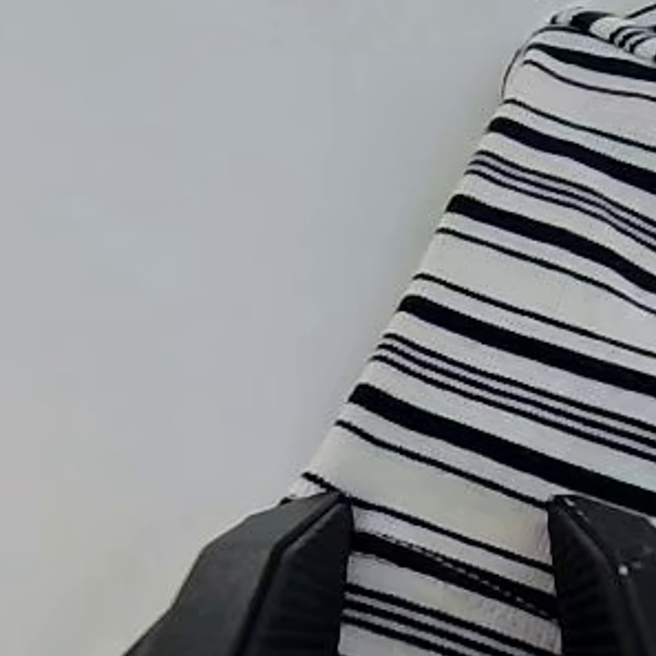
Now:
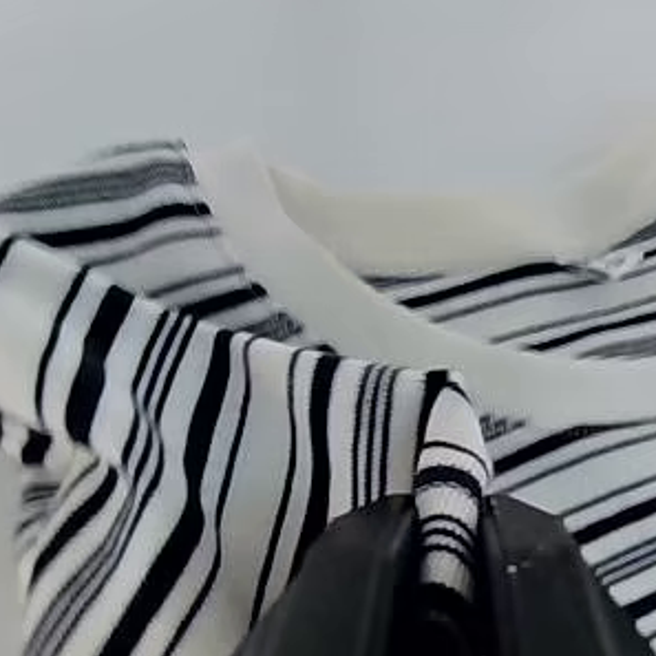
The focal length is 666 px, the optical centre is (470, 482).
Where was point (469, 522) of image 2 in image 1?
moved
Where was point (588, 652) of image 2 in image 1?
on the gripper
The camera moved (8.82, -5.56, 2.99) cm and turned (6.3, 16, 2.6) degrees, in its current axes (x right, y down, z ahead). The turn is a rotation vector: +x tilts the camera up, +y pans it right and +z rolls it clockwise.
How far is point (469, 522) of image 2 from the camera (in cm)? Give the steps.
Match in image 1: it moved, so can't triangulate
Estimated depth ~ 9.0 cm
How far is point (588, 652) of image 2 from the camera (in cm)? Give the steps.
Match in image 1: it moves with the camera, so can't triangulate
Estimated depth ~ 6.4 cm
